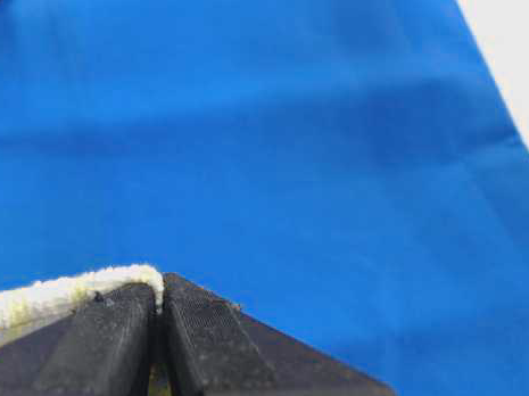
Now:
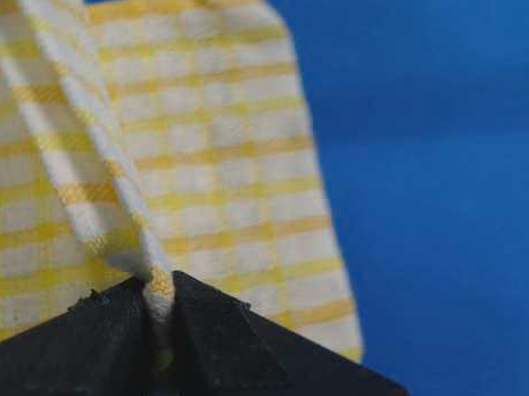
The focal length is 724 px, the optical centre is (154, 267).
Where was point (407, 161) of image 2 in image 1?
out of view
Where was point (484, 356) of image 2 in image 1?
out of view
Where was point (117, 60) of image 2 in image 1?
out of view
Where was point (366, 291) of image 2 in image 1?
out of view
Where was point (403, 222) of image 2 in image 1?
out of view
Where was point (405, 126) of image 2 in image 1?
out of view
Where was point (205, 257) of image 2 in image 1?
out of view
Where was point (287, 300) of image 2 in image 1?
out of view
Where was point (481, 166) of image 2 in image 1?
out of view
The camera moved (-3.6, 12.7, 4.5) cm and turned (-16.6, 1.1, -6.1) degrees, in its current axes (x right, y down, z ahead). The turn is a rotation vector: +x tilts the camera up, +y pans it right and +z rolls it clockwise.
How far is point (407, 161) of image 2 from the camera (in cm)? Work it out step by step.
In image 1: out of view, so can't triangulate
Depth ≈ 22.2 cm
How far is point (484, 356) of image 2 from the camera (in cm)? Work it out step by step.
In image 1: out of view, so can't triangulate
Depth ≈ 20.7 cm
